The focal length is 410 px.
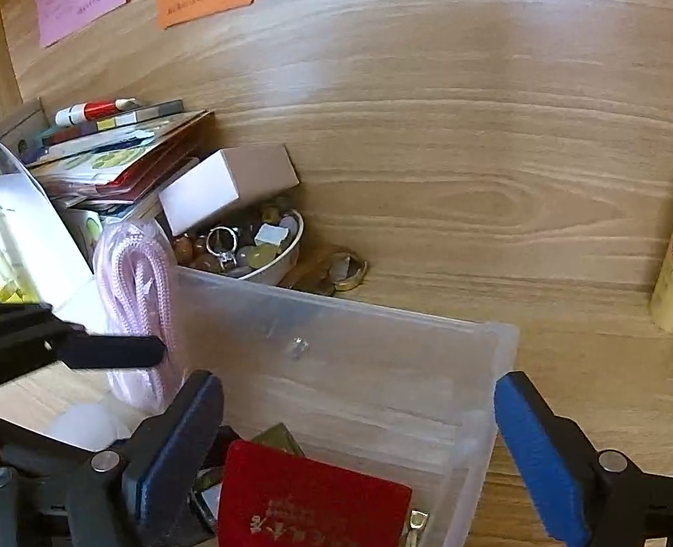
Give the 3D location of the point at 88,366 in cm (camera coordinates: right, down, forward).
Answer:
(-12.0, 4.5, 16.8)

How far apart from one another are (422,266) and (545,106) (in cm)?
14.9

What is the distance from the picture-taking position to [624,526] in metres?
0.048

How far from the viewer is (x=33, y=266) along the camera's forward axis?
30.4 cm

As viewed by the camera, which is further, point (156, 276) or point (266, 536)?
point (156, 276)

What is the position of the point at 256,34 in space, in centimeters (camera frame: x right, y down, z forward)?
(-5.6, -16.4, 24.3)

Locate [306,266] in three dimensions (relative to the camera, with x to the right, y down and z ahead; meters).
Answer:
(-0.023, -0.005, 0.308)

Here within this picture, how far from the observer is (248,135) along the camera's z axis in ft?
0.969

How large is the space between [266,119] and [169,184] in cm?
8.4

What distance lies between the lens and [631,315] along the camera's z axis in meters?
0.231

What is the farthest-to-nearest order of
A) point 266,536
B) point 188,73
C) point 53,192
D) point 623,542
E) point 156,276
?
point 188,73 > point 53,192 > point 156,276 > point 266,536 > point 623,542

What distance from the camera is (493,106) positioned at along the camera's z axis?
0.221 m

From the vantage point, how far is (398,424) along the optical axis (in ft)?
0.675

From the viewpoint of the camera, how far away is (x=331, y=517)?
0.454ft

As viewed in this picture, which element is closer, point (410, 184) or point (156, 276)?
point (156, 276)

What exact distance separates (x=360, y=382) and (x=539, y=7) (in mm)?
235

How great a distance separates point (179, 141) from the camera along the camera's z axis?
0.276 meters

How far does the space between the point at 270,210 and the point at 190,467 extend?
0.710ft

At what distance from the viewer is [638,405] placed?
0.585ft

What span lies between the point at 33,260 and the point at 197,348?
0.673 feet

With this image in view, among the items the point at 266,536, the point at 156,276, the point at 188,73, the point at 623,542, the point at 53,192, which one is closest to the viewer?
the point at 623,542

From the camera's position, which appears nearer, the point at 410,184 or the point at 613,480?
the point at 613,480

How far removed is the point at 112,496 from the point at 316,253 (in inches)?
10.49
